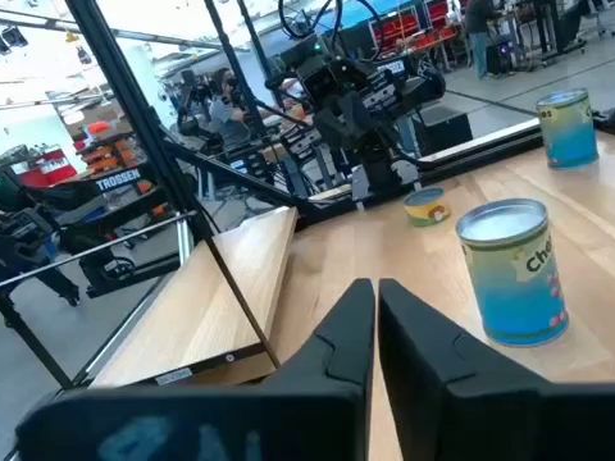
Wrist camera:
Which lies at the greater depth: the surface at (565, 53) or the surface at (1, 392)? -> surface at (565, 53)
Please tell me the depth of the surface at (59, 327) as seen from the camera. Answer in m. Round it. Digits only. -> 3.3
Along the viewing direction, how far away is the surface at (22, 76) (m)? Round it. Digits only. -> 4.3
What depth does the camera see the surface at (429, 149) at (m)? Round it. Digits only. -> 2.5
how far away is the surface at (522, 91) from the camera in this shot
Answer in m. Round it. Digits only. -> 4.5
